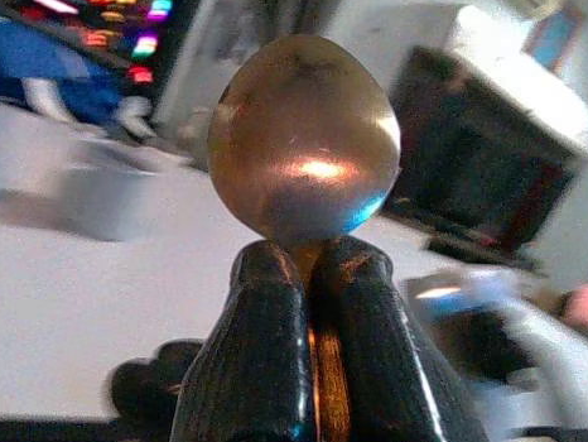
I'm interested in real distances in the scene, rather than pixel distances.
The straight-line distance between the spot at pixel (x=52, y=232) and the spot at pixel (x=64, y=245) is 21 mm.
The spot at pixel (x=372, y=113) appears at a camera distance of 110 mm.
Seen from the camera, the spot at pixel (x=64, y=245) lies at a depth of 438 mm.
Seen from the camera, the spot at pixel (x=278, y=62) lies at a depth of 109 mm.
